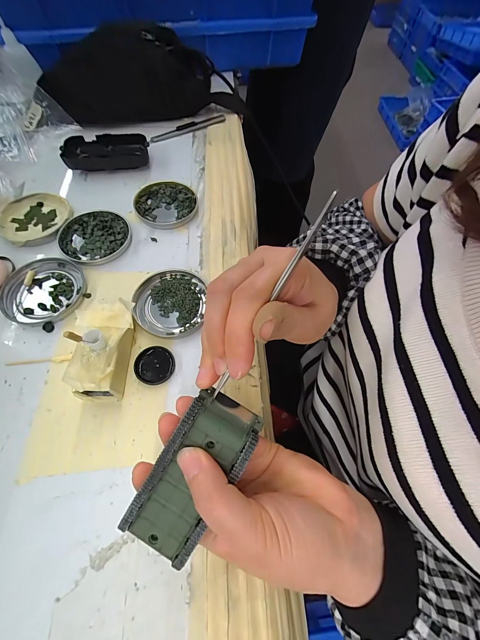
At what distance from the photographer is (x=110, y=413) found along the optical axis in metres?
0.235

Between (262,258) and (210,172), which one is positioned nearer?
(262,258)

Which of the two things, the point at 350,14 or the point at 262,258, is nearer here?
the point at 262,258

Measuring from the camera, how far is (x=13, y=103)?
0.410 meters

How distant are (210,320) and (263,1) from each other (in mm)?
621

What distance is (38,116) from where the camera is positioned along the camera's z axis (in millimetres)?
399

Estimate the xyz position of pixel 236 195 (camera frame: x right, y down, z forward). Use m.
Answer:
(-0.005, -0.165, 0.358)

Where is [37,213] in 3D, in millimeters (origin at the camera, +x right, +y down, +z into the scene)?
(-252, -132, 336)

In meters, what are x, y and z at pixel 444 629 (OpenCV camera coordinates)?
(0.108, 0.163, 0.143)

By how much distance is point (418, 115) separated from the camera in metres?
1.880

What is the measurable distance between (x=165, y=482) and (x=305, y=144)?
3.016 ft

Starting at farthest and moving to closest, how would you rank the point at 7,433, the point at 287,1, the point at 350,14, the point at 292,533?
the point at 350,14
the point at 287,1
the point at 7,433
the point at 292,533

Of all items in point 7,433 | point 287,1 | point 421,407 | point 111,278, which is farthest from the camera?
point 287,1

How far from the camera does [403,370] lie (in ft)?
0.572

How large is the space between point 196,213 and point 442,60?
2.632 meters

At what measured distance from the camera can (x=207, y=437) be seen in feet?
0.501

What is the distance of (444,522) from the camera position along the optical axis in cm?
14.5

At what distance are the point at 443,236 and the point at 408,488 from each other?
0.159 metres

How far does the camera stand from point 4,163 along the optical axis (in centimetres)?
35.8

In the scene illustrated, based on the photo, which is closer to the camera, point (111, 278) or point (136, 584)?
point (136, 584)

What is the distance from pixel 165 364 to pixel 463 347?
8.80 inches

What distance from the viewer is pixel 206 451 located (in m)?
0.152

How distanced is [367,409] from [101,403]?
0.220 meters
